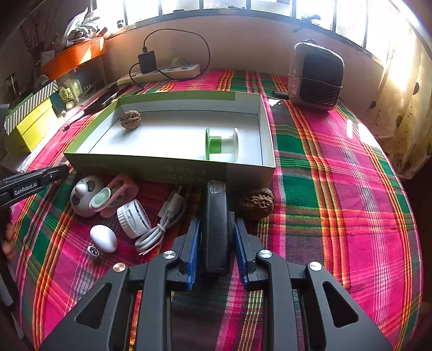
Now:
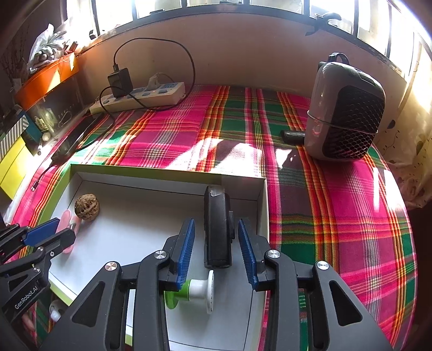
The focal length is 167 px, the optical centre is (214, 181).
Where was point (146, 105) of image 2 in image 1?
[171, 77]
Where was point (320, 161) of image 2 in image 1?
[302, 108]
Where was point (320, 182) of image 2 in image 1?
[300, 115]
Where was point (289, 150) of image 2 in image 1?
[278, 100]
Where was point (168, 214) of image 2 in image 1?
[198, 119]
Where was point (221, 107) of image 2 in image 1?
[229, 80]
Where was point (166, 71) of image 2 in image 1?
[184, 57]
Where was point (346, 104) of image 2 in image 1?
[310, 64]
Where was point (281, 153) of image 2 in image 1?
[272, 101]
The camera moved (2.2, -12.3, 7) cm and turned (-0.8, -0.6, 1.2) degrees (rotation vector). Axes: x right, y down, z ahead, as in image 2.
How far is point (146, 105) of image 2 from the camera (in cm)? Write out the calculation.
In image 1: (171, 77)
Lens distortion: too large to triangulate
Depth ≈ 30.2 cm
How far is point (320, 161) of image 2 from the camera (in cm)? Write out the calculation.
In image 1: (302, 108)
Lens distortion: too large to triangulate
Depth ≈ 19.4 cm
